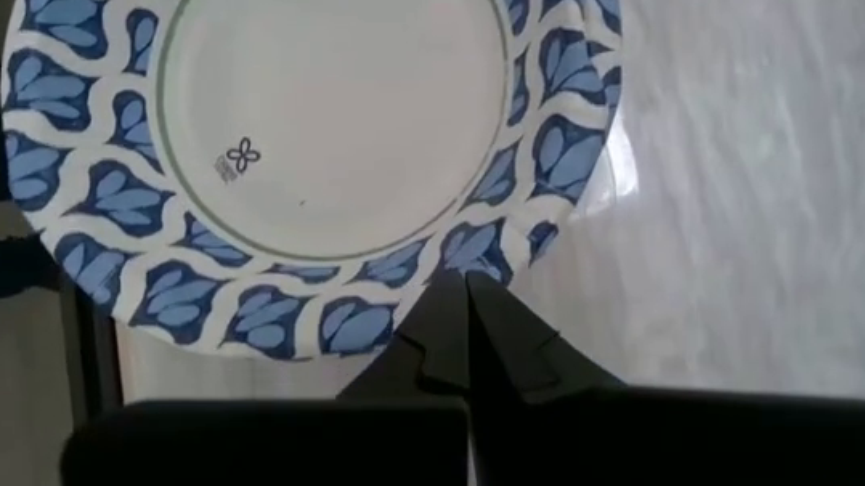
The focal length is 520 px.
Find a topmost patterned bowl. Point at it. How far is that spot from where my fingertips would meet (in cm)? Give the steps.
Where the fingertips would meet: at (455, 293), depth ≈ 10.9 cm
Topmost patterned bowl: at (312, 87), depth ≈ 17.8 cm
Forward = object depth - fingertip depth = 17.8 - 10.9 = 6.9 cm
Right of the fingertips ≈ -4.3 cm
Down from the fingertips ≈ -5.9 cm
Total distance = sqrt(forward^2 + right^2 + down^2) = sqrt(6.9^2 + (-4.3)^2 + (-5.9)^2) = 10.0 cm
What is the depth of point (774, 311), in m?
0.145
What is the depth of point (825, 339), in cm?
14.2
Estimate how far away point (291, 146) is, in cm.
17.8
